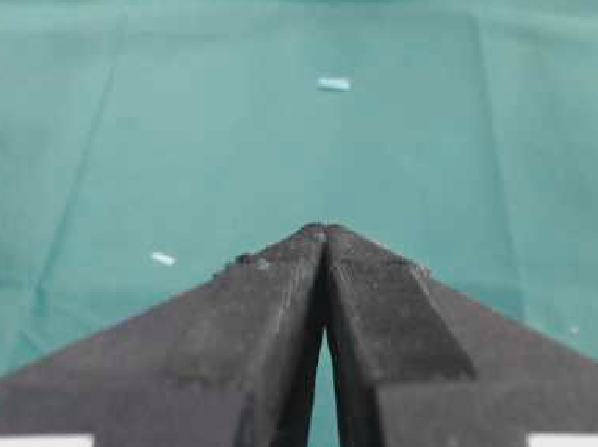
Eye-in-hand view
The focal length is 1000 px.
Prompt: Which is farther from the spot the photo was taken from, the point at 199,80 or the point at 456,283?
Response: point at 199,80

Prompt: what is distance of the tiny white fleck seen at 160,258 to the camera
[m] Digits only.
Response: 0.522

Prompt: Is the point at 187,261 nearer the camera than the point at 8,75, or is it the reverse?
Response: point at 187,261

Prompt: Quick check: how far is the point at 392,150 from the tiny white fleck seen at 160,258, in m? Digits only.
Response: 0.156

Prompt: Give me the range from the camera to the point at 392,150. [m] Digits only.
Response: 0.588

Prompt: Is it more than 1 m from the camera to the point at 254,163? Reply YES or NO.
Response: NO.

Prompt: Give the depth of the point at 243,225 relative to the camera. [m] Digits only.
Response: 0.541

